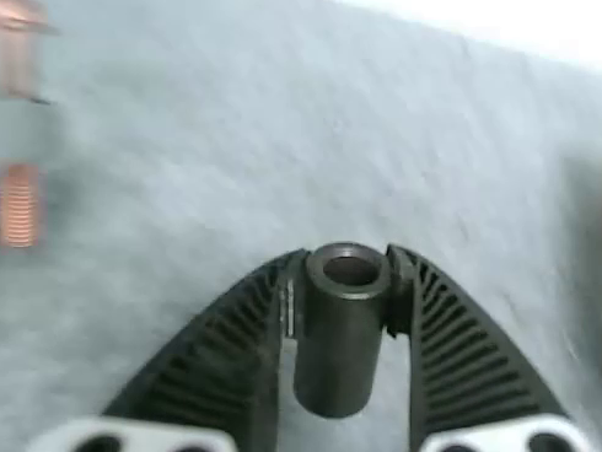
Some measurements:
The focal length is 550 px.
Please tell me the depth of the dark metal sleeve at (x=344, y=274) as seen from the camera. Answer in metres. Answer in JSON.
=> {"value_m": 0.124}
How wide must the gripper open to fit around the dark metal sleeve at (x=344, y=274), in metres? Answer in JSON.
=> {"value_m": 0.016}
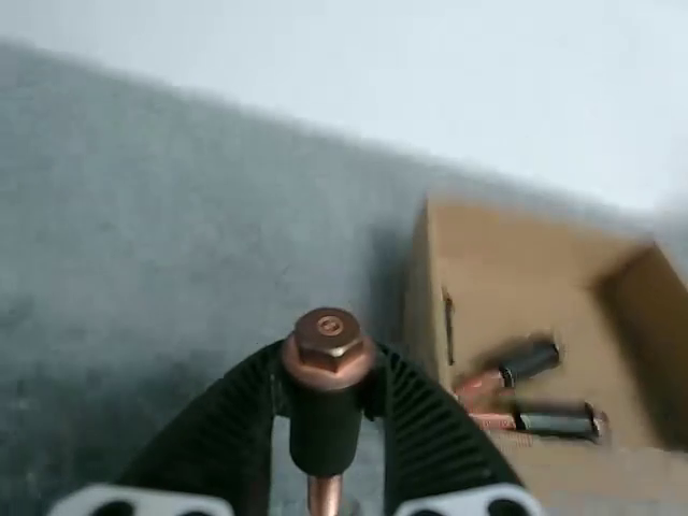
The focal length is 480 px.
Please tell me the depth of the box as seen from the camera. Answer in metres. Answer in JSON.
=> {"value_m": 0.325}
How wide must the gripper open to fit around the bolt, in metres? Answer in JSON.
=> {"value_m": 0.016}
